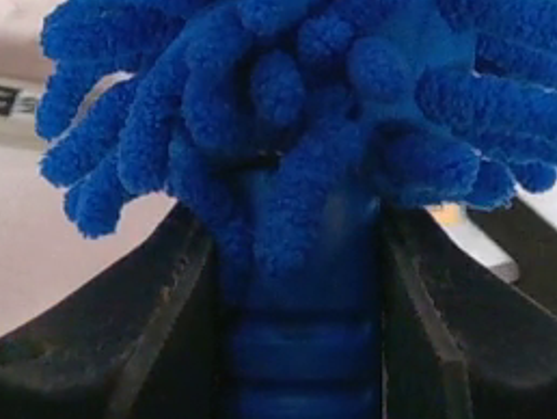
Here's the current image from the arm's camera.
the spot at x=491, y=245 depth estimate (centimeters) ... 34.7
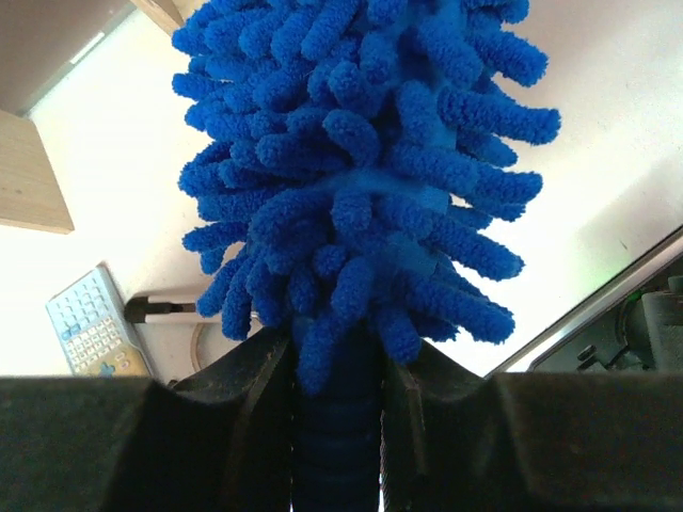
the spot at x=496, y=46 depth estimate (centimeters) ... 9.5
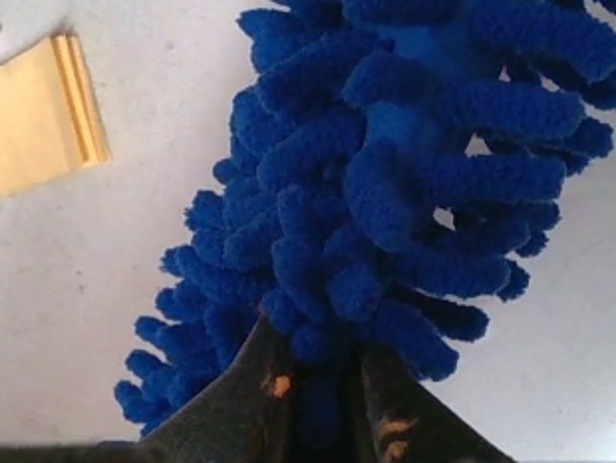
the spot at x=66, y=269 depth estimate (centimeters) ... 34.0
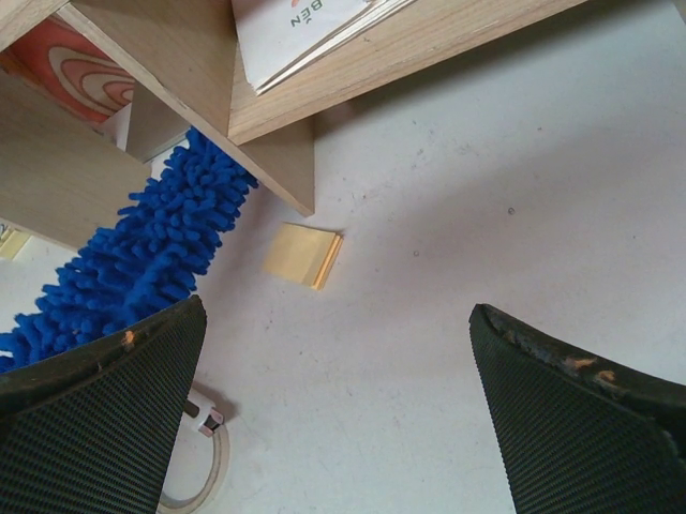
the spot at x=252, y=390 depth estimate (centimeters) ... 36.3
